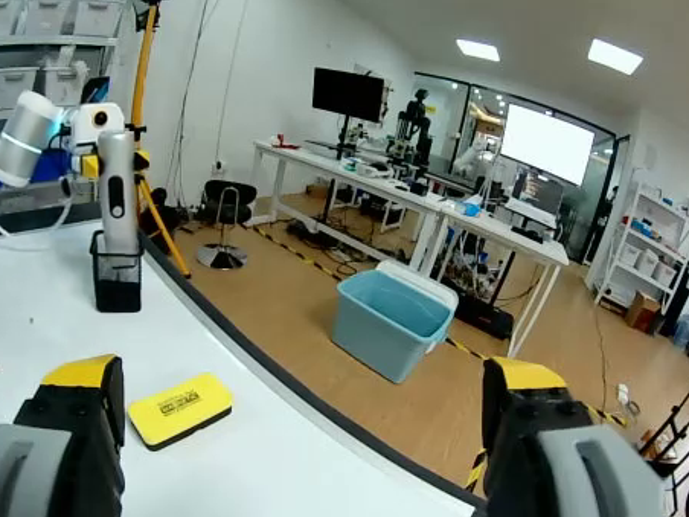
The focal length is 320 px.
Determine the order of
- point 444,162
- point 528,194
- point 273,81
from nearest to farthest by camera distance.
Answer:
point 528,194 → point 273,81 → point 444,162

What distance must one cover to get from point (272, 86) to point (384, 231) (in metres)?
2.017

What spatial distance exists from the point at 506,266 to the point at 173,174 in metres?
2.778

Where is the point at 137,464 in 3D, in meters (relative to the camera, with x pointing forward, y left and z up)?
(0.211, 0.183, -0.205)

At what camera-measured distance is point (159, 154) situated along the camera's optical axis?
222.9 centimetres

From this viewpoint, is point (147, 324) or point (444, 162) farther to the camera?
point (444, 162)

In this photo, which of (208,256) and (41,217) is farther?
(208,256)

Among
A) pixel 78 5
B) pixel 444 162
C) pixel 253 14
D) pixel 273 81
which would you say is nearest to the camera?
pixel 78 5

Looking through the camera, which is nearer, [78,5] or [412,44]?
[78,5]

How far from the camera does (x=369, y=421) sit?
1.244m

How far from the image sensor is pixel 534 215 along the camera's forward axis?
167.4 cm

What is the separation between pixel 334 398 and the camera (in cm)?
132.2

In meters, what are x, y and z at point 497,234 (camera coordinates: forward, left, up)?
(1.531, -0.798, 0.107)

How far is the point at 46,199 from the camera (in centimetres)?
122.2

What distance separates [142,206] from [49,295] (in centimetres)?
187.1

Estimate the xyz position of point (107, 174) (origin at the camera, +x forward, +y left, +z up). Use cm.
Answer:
(30.5, 28.9, 9.7)

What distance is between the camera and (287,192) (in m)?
3.912

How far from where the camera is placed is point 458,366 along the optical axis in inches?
66.33

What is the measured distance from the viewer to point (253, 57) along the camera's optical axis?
2549 mm

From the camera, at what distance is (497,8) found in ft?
7.522

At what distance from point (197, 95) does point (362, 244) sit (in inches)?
74.68

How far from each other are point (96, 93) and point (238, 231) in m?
1.593

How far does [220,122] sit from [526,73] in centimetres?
461.3
